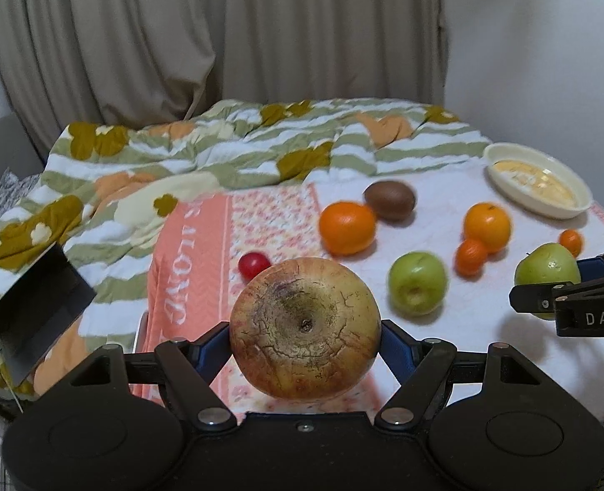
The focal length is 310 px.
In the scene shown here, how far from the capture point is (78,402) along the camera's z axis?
0.178ft

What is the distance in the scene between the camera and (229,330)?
13.2 centimetres

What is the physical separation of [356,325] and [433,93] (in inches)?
63.28

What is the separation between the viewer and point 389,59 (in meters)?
1.335

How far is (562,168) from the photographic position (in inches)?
15.44

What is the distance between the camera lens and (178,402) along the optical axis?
66mm

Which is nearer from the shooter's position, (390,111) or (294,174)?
(294,174)

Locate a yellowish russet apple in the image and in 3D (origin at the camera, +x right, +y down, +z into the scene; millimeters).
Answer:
(306, 327), at (2, 33, 124)

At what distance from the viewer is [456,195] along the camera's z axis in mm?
383

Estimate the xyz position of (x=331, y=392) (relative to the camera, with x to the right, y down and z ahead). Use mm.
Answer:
(12, 61, 119)

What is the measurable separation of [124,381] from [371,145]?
2.973 ft

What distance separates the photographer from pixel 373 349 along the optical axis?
125mm

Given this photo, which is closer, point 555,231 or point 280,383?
point 280,383

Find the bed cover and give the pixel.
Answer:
(486,332)

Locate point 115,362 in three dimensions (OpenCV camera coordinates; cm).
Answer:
(-5.8, 3.6, 7.8)

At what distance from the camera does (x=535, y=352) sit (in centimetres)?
20.4

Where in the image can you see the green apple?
[546, 268]

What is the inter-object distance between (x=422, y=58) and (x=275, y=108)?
2.739ft

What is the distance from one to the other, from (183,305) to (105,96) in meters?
1.305
